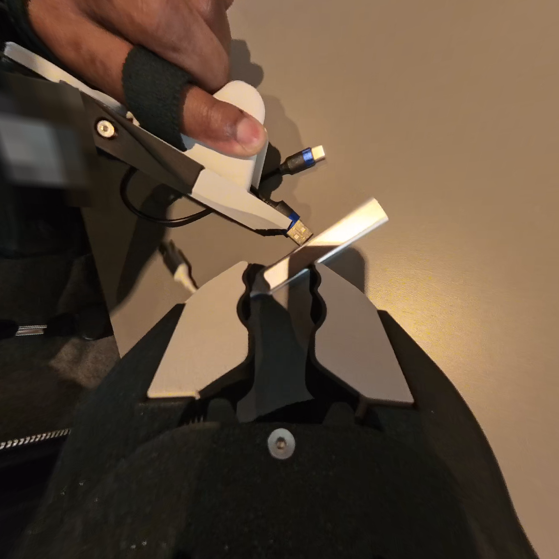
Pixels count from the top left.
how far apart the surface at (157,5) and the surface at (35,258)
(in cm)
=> about 20.0 cm
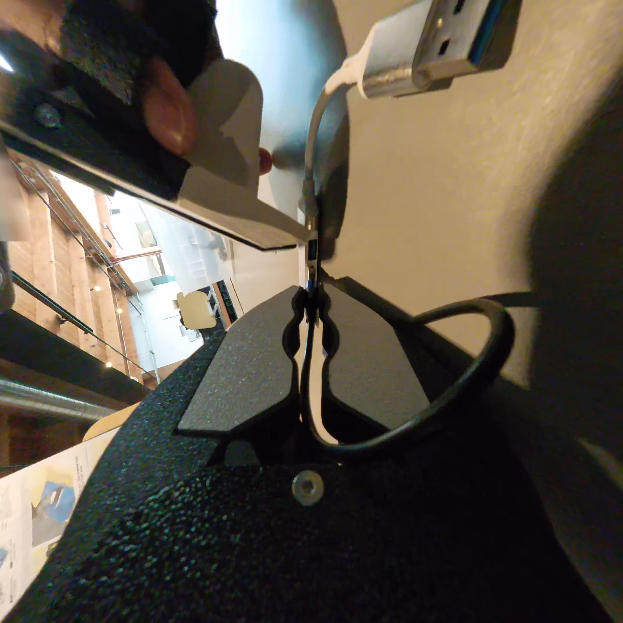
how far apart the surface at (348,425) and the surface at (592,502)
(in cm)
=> about 5.7 cm
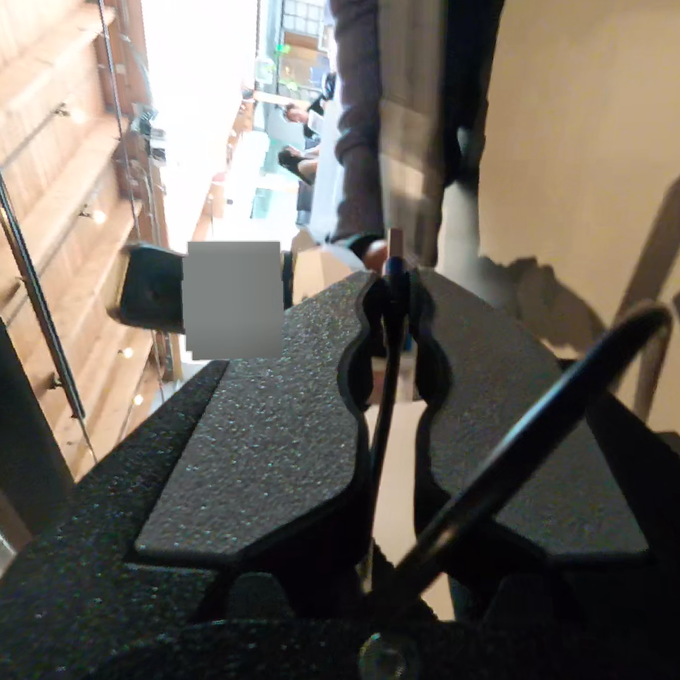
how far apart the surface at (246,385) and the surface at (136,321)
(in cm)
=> about 20.9 cm
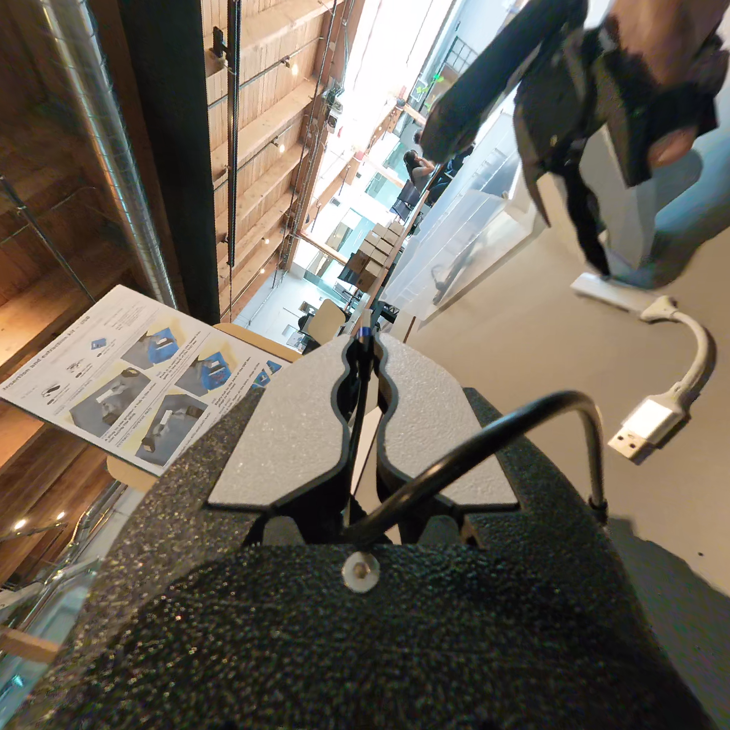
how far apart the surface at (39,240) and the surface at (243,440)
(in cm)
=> about 404.3 cm
